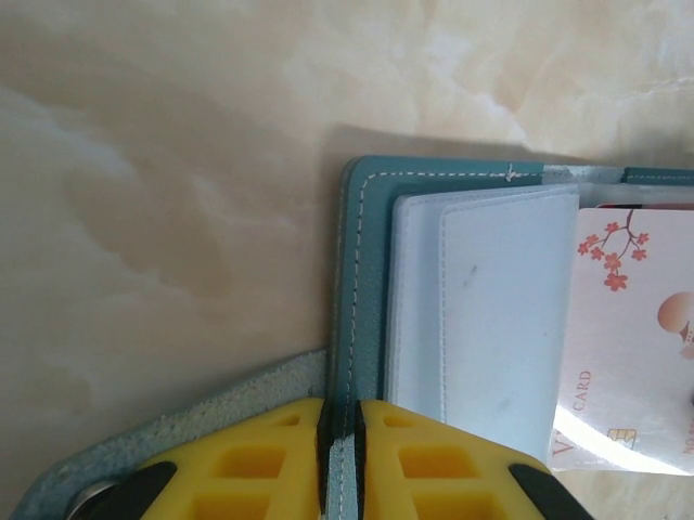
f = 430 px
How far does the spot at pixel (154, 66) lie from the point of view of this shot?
6.3 centimetres
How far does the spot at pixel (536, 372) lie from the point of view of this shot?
11.6 centimetres
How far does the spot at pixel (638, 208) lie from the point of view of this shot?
11.5 centimetres
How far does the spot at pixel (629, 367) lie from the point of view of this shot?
12.5 centimetres
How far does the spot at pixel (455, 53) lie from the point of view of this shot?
9.1 centimetres
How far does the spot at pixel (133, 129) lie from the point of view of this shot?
6.4 centimetres
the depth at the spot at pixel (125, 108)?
6.3 centimetres
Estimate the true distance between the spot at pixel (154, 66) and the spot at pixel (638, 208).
12.2 centimetres
